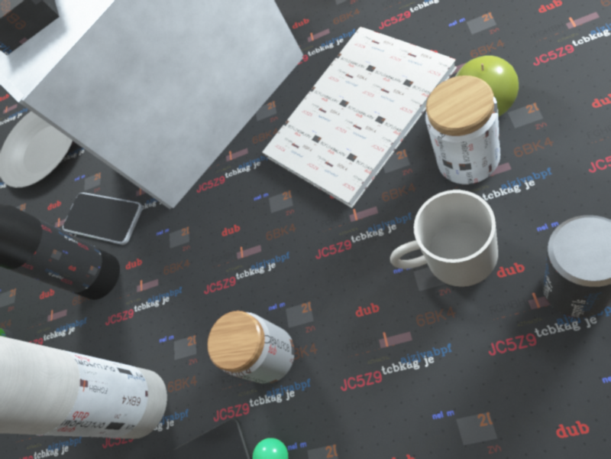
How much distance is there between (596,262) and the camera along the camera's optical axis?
1.388 ft

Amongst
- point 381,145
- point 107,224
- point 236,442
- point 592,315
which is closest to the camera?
point 592,315

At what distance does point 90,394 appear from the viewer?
54.1 cm

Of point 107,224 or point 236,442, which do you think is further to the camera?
point 107,224

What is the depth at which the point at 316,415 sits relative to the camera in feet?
1.91

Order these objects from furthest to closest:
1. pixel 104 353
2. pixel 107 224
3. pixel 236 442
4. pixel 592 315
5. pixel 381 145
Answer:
pixel 107 224 > pixel 104 353 > pixel 381 145 > pixel 236 442 > pixel 592 315

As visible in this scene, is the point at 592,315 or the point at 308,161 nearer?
the point at 592,315

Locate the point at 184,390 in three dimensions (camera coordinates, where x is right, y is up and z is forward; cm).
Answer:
(-15.9, -21.2, 65.6)

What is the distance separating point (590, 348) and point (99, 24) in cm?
63.2

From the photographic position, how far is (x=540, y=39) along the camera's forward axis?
66.5 cm

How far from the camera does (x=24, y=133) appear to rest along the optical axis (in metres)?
0.99

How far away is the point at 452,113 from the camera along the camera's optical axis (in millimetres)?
528

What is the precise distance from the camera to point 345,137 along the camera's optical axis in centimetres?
69.9

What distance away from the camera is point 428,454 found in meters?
0.52

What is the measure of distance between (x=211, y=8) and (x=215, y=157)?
22.6 cm

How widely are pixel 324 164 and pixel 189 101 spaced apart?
0.21 metres

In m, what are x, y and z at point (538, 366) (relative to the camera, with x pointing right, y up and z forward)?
(0.242, -0.142, 0.518)

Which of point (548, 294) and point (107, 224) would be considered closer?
point (548, 294)

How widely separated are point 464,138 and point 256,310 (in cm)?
33.9

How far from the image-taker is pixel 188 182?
0.78 meters

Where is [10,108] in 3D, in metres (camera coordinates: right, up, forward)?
(-0.634, 0.260, 1.070)

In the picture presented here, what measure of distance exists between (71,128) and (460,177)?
0.47m

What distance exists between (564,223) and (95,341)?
643 millimetres
